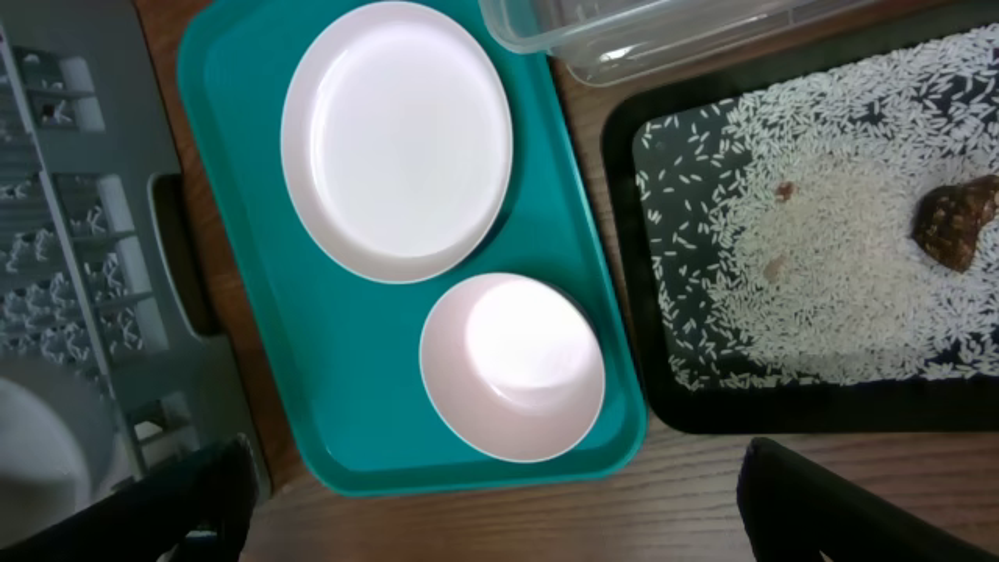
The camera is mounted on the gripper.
- Ignore everything else; how wide is the white bowl at 511,359 in millimeters? No need to be exact. Return JSON.
- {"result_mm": 124}
- I want to know how far the dish rack at 99,313 is from the white bowl at 511,359. Report lengths in millimeters. No need to be exact. Return JSON.
- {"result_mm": 320}
- Camera-wise, the white bowl at 511,359 or the black tray at 913,405, which is closer? Return JSON.
- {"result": "black tray"}
